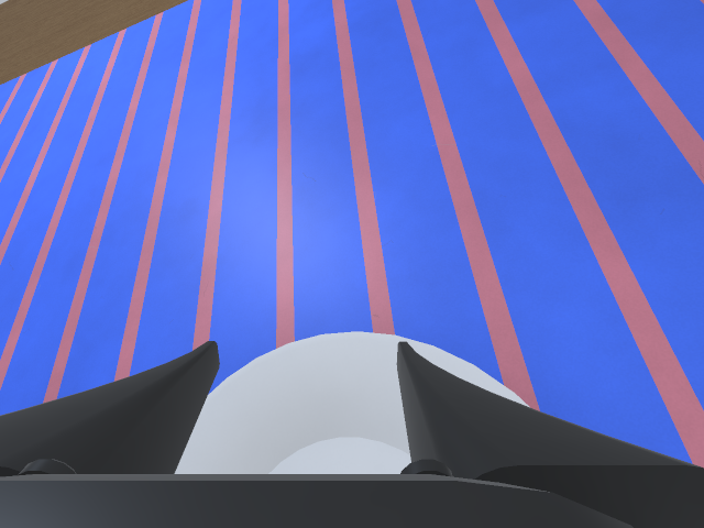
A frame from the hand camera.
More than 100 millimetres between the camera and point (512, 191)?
yes
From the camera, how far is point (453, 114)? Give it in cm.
Estimated at 19.7 centimetres.
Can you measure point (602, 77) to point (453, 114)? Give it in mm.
It's about 70 millimetres.
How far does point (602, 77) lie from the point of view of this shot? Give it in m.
I'd say 0.178 metres.
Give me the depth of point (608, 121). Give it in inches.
It's about 6.6 inches away.
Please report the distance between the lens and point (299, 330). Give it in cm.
The camera is 16.9 centimetres from point (299, 330).
